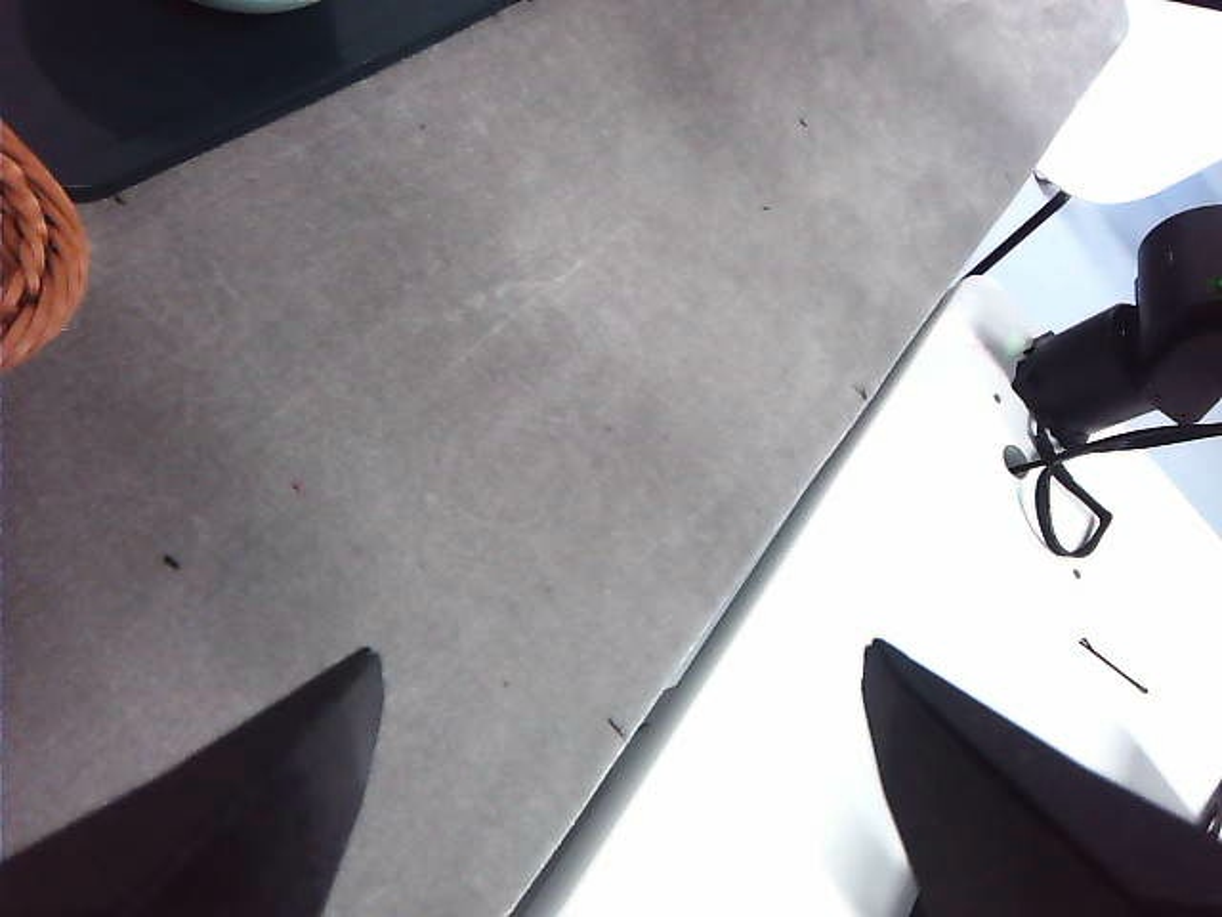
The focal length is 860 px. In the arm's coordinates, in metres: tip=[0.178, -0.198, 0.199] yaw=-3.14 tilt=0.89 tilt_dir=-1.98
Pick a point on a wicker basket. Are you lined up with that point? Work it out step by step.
Wicker basket: at (44, 247)
Going straight down, the gripper lands at: (372, 773)
Offset right in the picture ≈ -0.108 m
Offset up in the picture ≈ 0.111 m
Picture right, in the arm's axes = (cos(yaw), sin(yaw)) = (cos(-3.14), sin(-3.14)) = (-1.000, -0.002)
Picture up, in the arm's axes = (-sin(yaw), cos(yaw)) = (0.002, -1.000)
Move = offset right × picture right + offset up × picture up = -0.108 × (-1.000, -0.002) + 0.111 × (0.002, -1.000) = (0.108, -0.111) m
New position = tip + move = (0.178, -0.198) + (0.108, -0.111) = (0.286, -0.309) m
Length of the move = √(0.108² + (-0.111)²) = 0.155 m
Lined up (within 0.02 m)? 0.155 ≥ 0.02, so no
